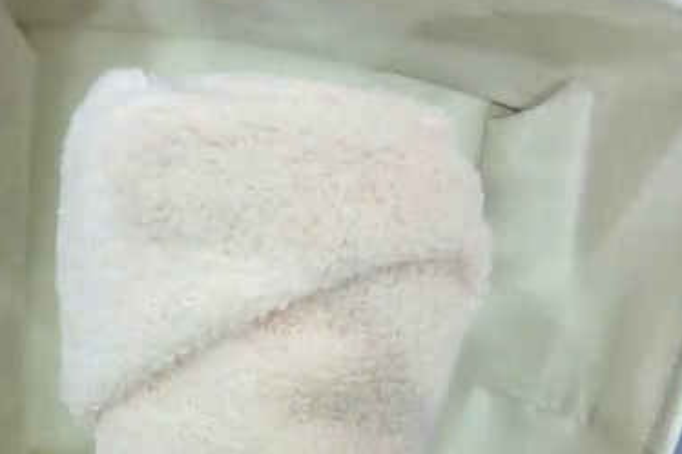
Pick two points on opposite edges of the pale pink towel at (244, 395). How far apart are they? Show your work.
Real span ≈ 6.1 cm
Edges: (63, 388), (440, 403)
Span in pixels = √((440 - 63)² + (403 - 388)²) = 377 px
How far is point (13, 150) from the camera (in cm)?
19.8
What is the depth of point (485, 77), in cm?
22.8
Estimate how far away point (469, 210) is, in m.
0.097
